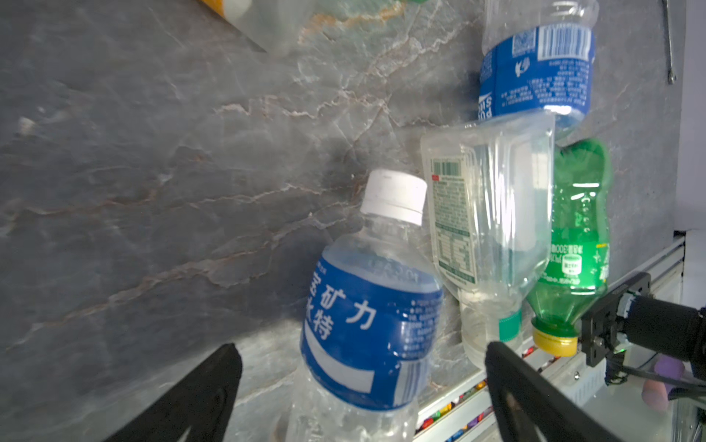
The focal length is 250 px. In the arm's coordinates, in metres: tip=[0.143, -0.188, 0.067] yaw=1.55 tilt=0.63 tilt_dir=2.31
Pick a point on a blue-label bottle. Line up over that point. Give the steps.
Blue-label bottle: at (370, 325)
Where the gripper would land: (353, 359)
Offset right in the picture ≈ 0.007 m
Offset up in the picture ≈ 0.011 m
Picture right, in the arm's axes = (cos(yaw), sin(yaw)) = (cos(1.55), sin(1.55)) = (0.021, 1.000)
Picture up, in the arm's axes = (-sin(yaw), cos(yaw)) = (-1.000, 0.021)
Move = offset right × picture right + offset up × picture up = 0.007 × (0.021, 1.000) + 0.011 × (-1.000, 0.021) = (-0.011, 0.007) m
Goal = tip + move = (0.143, -0.188) + (-0.011, 0.007) = (0.132, -0.181) m
Length of the move = √((-0.011)² + 0.007²) = 0.013 m
Already lined up (within 0.02 m)? 0.013 < 0.02, so yes
